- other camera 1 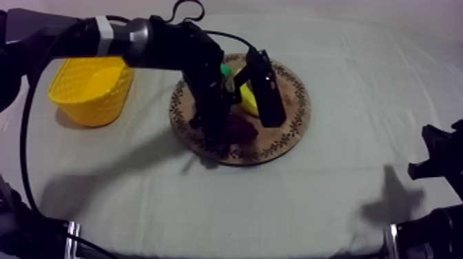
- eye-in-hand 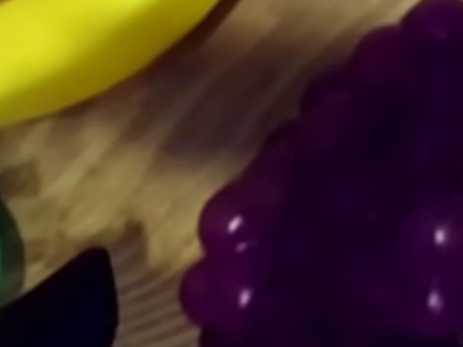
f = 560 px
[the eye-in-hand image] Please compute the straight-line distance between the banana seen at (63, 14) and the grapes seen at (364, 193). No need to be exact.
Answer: ~8 cm.
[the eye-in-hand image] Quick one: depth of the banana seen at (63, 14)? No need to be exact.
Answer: ~12 cm.
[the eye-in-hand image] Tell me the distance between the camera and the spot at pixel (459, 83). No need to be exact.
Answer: ~11 cm.
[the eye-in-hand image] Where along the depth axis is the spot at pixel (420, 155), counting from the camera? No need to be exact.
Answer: ~11 cm.
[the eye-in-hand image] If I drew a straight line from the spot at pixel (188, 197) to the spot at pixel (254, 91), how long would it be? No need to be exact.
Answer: ~4 cm.
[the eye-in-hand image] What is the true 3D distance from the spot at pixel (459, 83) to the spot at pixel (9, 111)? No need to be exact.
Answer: ~11 cm.
